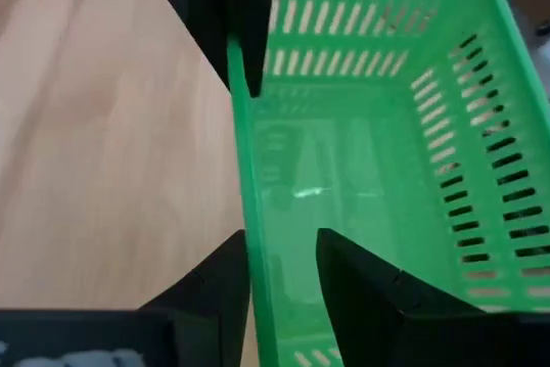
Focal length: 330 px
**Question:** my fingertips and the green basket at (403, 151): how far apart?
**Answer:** Distance is 12.7 cm.

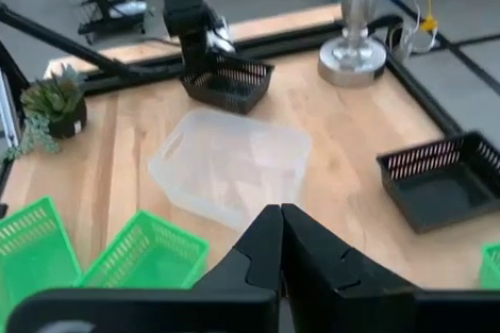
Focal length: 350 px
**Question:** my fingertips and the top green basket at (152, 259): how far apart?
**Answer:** Distance is 38.7 cm.

